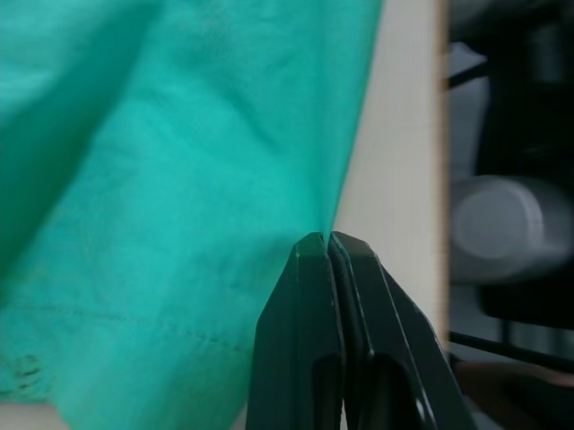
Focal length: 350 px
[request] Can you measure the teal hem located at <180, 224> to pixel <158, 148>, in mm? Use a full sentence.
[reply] A straight line from the teal hem located at <180, 224> to pixel <158, 148> would be 25mm long.
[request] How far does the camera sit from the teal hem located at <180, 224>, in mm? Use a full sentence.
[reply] The teal hem located at <180, 224> is at a depth of 99mm.
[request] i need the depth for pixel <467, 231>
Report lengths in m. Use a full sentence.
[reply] Along the camera's viewing axis, pixel <467, 231> is 0.293m out.
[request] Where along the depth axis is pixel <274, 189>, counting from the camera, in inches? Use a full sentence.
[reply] Relative to the camera, pixel <274, 189> sits at a depth of 4.1in.
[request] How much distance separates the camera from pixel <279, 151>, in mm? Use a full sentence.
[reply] Seen from the camera, pixel <279, 151> lies at a depth of 107mm.
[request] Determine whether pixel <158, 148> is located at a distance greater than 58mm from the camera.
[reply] Yes
